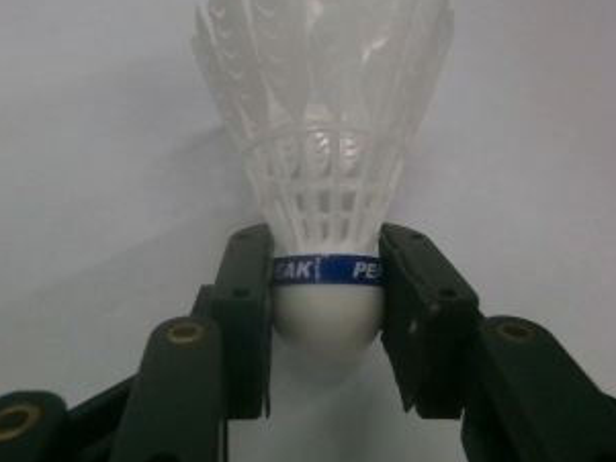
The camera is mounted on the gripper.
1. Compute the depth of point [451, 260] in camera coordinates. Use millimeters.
About 141 millimeters.
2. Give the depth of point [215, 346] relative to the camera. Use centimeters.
6.4 centimeters, roughly.
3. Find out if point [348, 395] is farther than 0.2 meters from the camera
Nope
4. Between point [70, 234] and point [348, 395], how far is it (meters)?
Straight line: 0.083 meters.
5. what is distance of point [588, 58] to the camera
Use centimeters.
Estimated at 21.2 centimeters.
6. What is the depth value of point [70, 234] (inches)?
It's about 4.3 inches away.
